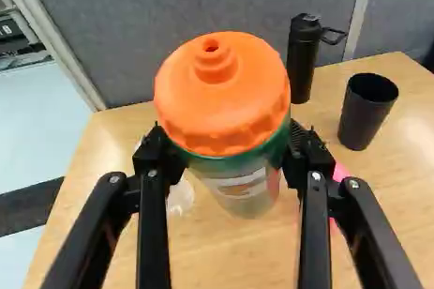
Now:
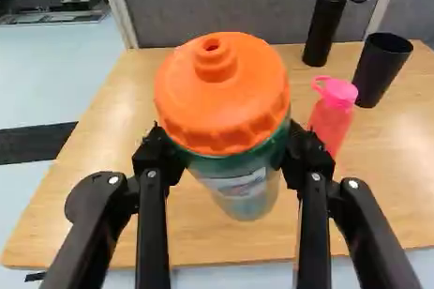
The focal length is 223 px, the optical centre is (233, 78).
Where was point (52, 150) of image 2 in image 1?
[38, 216]
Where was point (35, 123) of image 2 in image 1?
[16, 187]
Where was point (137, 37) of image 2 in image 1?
[102, 97]
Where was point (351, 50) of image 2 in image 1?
[332, 75]
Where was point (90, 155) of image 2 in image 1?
hidden
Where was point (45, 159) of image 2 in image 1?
[32, 227]
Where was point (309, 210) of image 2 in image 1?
on the gripper
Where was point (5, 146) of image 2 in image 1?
out of view
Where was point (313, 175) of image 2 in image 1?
on the gripper
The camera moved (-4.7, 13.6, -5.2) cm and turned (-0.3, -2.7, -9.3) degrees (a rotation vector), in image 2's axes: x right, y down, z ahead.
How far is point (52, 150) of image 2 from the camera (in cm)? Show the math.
In image 1: (38, 216)
Lens distortion: too large to triangulate
Depth ≈ 119.5 cm
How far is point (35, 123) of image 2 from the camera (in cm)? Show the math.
In image 1: (16, 187)
Lens distortion: too large to triangulate
Depth ≈ 134.0 cm
